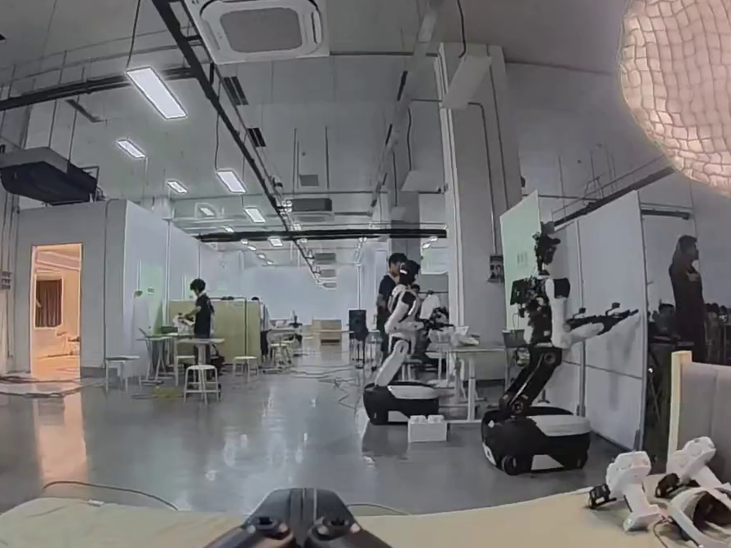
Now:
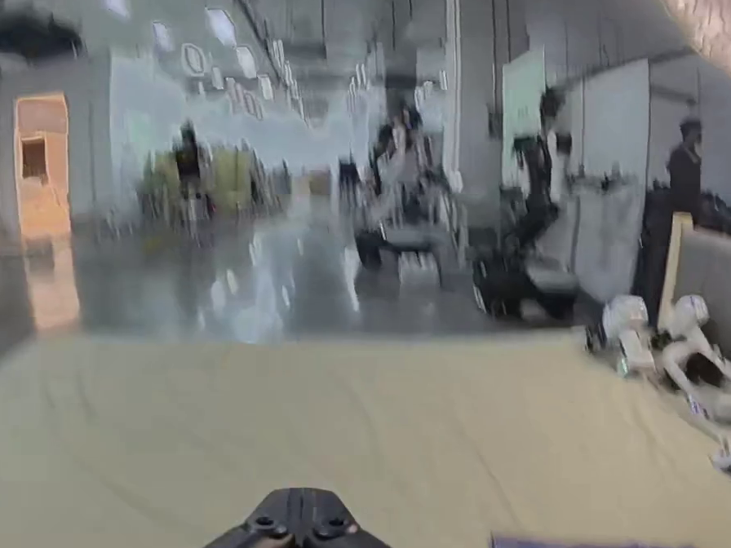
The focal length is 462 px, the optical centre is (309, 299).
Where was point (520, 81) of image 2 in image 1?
[516, 220]
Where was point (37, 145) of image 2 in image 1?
[53, 286]
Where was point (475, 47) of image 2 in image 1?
[472, 190]
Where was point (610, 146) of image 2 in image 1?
[608, 285]
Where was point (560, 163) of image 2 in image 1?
[559, 306]
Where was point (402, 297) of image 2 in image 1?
[411, 453]
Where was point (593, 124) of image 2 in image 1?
[590, 263]
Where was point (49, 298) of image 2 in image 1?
[56, 447]
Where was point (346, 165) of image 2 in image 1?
[355, 317]
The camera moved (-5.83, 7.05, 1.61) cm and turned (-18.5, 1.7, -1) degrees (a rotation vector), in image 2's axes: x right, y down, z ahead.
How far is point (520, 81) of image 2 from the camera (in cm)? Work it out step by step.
Same point in image 1: (516, 220)
Lens distortion: too large to triangulate
Estimated depth ≈ 382.3 cm
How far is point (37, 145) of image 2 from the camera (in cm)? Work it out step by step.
Same point in image 1: (53, 286)
Lens distortion: too large to triangulate
Estimated depth ≈ 648.6 cm
